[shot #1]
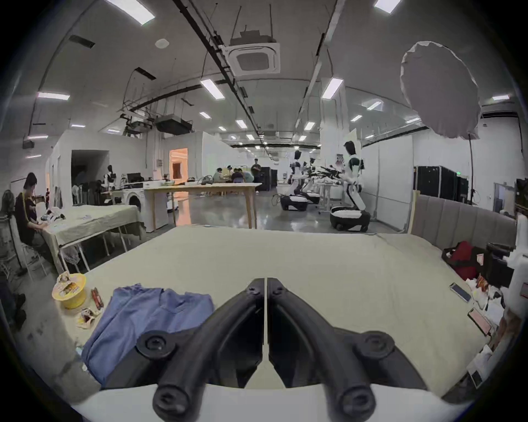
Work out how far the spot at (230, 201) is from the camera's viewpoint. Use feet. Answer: 18.4 ft
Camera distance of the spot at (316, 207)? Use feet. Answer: 14.3 ft
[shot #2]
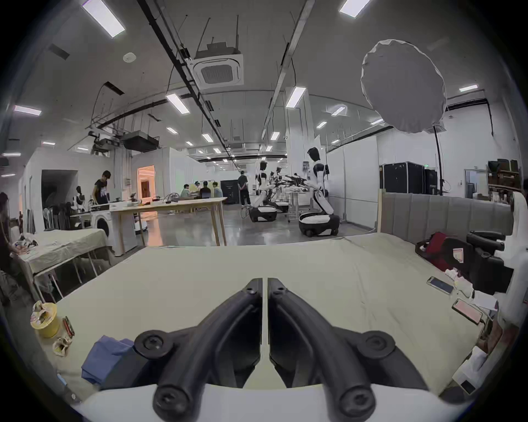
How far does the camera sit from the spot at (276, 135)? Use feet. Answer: 22.5 ft
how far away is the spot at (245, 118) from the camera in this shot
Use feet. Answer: 24.2 ft
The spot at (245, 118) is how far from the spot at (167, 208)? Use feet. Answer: 24.7 ft
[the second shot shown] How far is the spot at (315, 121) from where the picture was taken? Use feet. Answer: 23.6 ft
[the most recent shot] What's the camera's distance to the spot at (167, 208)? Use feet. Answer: 5.6 ft
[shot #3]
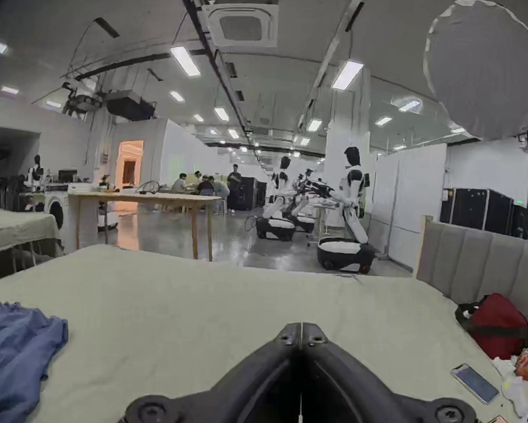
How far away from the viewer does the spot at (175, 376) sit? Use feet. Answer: 1.1 ft
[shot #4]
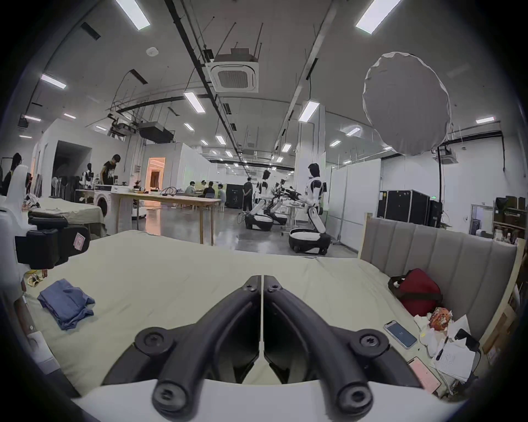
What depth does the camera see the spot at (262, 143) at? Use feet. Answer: 28.2 ft
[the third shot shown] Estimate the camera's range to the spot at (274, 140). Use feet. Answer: 28.4 ft
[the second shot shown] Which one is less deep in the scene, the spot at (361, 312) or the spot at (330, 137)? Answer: the spot at (361, 312)
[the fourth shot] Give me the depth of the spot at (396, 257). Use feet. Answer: 2.2 ft
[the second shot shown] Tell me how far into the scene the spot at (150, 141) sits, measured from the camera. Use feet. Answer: 16.9 ft
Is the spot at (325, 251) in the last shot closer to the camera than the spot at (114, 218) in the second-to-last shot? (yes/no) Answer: yes
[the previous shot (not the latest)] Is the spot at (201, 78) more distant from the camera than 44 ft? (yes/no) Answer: no
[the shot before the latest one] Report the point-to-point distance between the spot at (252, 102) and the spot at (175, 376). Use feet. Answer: 31.0 ft
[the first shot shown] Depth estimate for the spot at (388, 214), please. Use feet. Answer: 8.3 ft
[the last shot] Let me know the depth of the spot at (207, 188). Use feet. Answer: 20.1 ft
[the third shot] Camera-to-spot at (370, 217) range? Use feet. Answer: 12.6 ft
